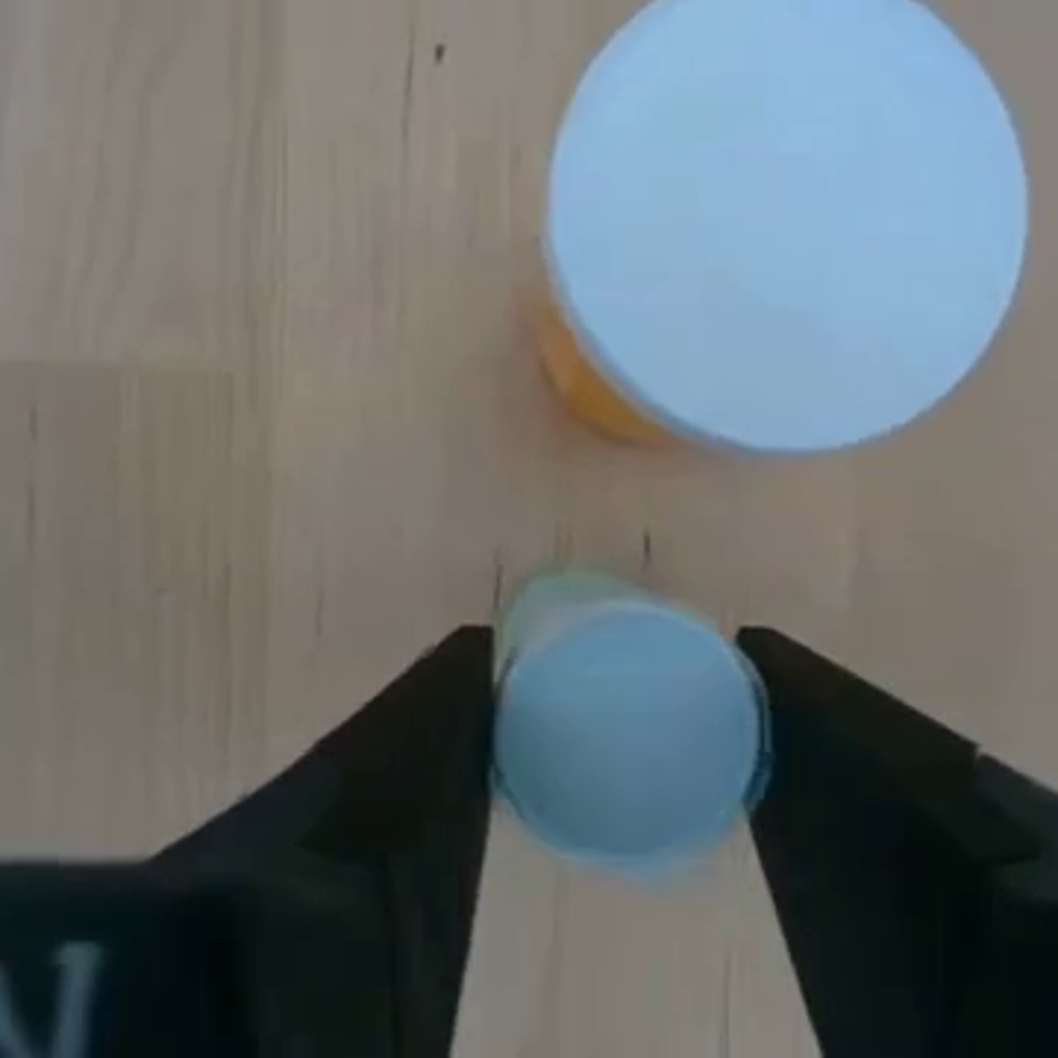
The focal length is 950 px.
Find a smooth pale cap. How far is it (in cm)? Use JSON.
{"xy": [624, 730], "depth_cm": 8.9}
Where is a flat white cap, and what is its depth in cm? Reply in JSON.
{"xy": [792, 218], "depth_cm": 8.6}
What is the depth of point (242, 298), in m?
0.15
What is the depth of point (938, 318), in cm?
8.6
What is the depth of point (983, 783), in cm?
7.0
